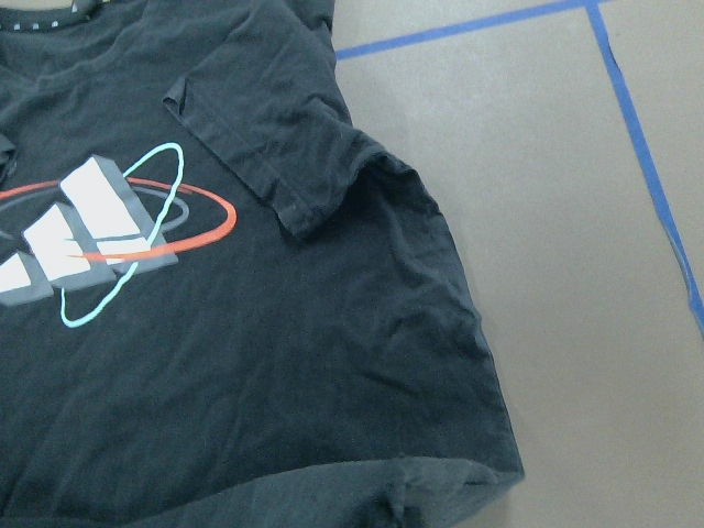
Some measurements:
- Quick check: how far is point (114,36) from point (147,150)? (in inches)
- 5.0 in.
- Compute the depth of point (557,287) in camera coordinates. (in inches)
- 14.1 in.
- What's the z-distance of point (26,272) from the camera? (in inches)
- 16.1 in.
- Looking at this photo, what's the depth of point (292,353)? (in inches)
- 14.5 in.
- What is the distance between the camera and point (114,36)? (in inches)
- 18.2 in.
